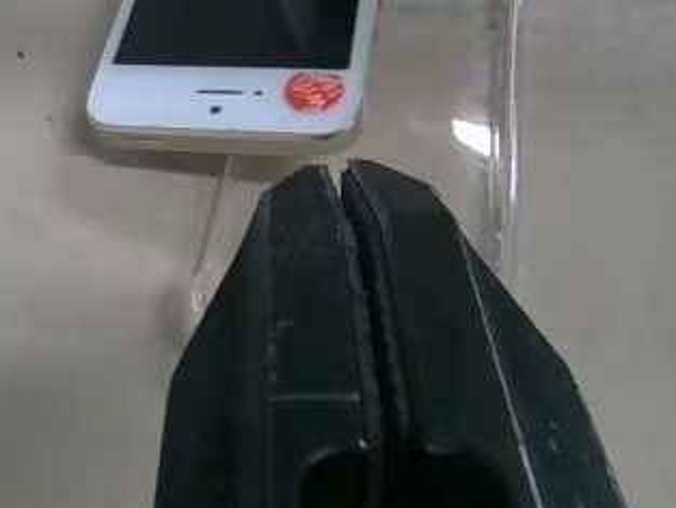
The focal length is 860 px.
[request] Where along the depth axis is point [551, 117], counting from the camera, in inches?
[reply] 7.6 inches
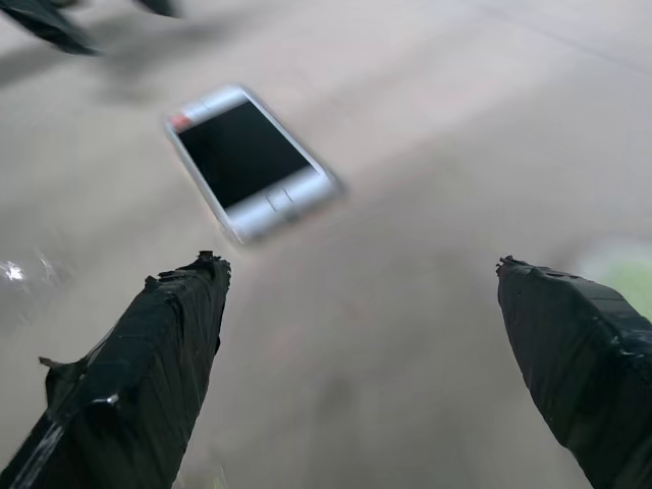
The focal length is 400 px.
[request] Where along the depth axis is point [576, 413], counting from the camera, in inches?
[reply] 2.7 inches
